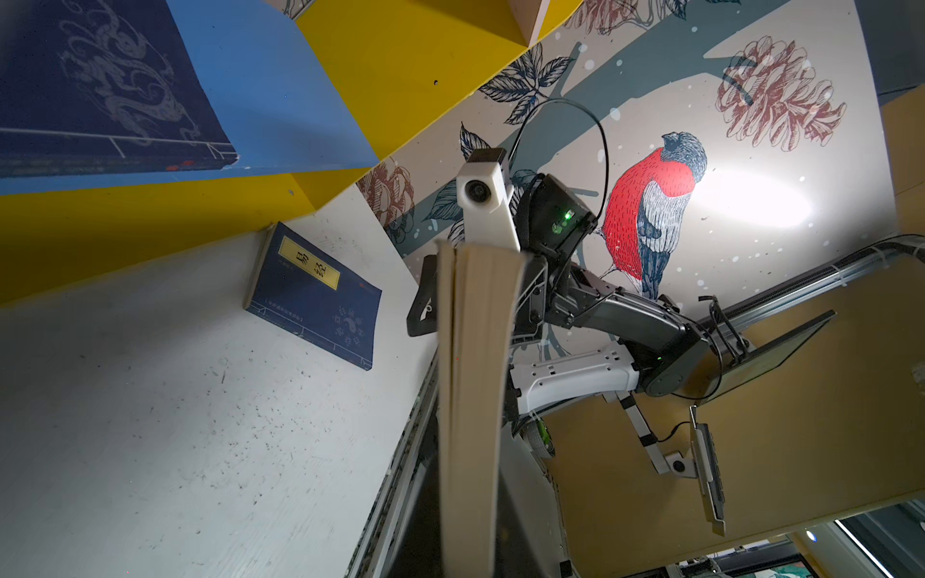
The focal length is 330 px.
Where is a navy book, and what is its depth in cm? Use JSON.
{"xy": [310, 295], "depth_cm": 42.3}
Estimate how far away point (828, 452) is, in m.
0.768
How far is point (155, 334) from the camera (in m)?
0.264
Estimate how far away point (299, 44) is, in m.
0.422
